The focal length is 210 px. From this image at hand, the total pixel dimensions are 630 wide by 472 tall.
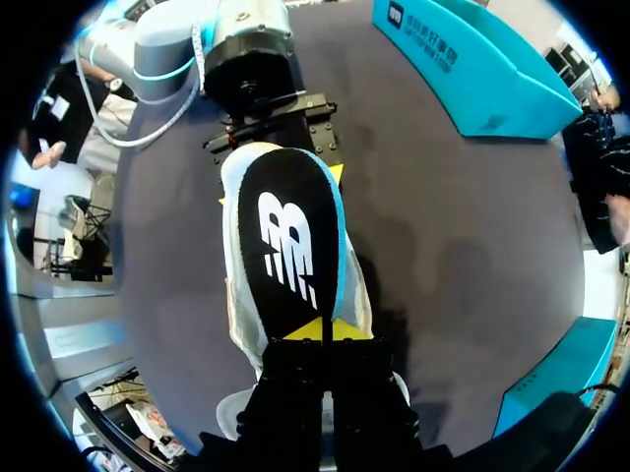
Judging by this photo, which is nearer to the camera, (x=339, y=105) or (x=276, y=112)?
(x=276, y=112)

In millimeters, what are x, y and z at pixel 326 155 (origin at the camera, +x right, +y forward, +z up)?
(-2, 167, 74)

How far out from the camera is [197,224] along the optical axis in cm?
22.5

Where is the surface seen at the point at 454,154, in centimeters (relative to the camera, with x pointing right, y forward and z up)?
(16.2, 21.6, 11.3)

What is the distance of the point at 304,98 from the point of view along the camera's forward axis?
15.0 centimetres

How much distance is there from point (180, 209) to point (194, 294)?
4.57 inches

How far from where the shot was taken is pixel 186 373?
8.06 inches

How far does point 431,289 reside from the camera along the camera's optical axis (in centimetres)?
20.2

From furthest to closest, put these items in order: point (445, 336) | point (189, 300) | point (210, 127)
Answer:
1. point (210, 127)
2. point (189, 300)
3. point (445, 336)

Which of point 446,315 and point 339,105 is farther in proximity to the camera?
point 339,105

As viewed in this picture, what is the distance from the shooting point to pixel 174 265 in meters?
0.222

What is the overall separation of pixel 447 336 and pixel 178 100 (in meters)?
0.595

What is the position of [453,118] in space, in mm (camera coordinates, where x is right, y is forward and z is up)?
(175, 215, 175)

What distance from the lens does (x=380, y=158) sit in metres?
0.220

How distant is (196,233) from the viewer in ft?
0.734

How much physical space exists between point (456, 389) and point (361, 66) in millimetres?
495

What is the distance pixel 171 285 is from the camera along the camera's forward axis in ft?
0.718

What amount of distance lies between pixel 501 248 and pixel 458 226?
0.078 metres

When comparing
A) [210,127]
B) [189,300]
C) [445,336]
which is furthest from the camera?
[210,127]

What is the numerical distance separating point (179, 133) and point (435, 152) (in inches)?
15.45

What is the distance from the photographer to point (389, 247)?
210mm

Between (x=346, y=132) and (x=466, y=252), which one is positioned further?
(x=346, y=132)

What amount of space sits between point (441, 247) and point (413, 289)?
57mm
